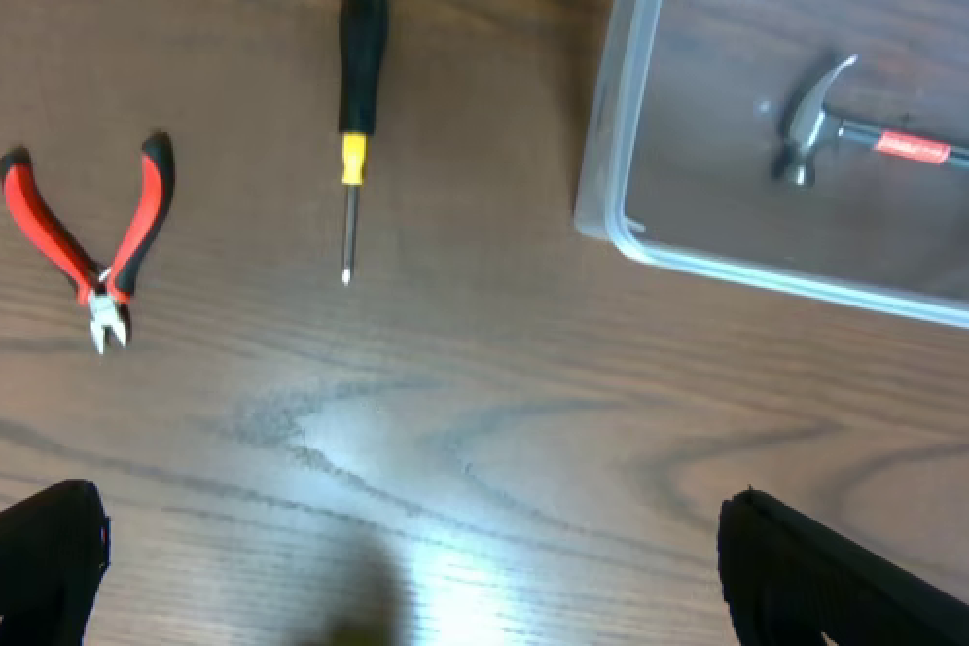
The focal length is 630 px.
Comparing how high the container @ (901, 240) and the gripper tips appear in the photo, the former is higher.
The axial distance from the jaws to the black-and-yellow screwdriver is 10.7 inches.
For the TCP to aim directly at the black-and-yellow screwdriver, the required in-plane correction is 1.0 inches to the left and 2.6 inches up.
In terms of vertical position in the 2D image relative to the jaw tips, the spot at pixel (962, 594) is further down.
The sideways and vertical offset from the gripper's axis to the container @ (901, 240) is 10.0 inches to the right and 1.8 inches down.
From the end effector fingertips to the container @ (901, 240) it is 13.8 inches.
